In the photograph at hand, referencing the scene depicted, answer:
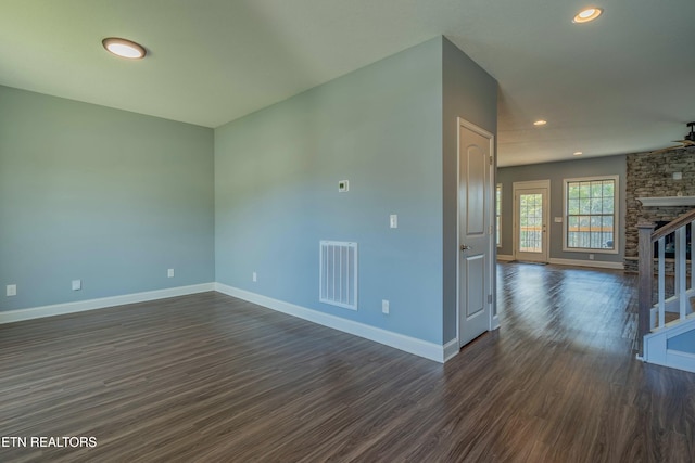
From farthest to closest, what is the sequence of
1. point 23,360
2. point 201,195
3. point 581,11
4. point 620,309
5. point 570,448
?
point 201,195 > point 620,309 > point 23,360 > point 581,11 > point 570,448

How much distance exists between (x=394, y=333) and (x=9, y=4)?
3971mm

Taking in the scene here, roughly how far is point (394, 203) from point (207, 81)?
255 centimetres

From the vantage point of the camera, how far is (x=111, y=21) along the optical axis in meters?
2.57

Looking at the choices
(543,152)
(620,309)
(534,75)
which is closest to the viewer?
(534,75)

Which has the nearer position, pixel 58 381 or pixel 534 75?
pixel 58 381

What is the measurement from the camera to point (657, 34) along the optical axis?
8.92 feet

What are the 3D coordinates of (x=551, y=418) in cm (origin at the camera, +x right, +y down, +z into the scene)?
(126, 116, 205)

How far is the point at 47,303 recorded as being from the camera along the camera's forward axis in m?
4.23

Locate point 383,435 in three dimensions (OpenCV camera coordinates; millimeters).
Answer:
(208, 1167, 1888)

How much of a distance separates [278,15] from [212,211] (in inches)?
155

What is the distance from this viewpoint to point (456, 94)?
298 centimetres

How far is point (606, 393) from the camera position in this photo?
2.34m

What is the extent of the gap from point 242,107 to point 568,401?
4788 millimetres

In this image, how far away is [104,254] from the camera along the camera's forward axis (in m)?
4.65

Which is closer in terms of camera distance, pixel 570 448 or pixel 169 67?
pixel 570 448

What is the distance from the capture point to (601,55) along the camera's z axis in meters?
3.10

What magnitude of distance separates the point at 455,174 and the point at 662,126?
5.04 meters

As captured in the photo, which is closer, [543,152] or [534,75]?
[534,75]

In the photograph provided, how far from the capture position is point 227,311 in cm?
443

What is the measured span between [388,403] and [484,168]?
2.51 m

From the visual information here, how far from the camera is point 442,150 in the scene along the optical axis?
280 centimetres

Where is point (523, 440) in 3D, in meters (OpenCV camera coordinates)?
(0.98, 1.17, 1.84)
